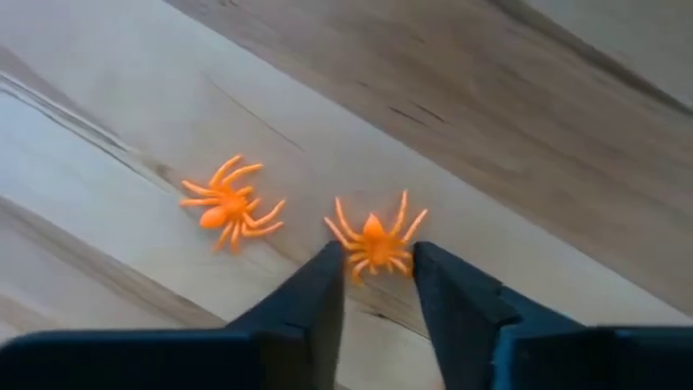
Q1. Along the viewing direction, how far away is the orange spider at x=373, y=243?
A1. Approximately 4.3 in

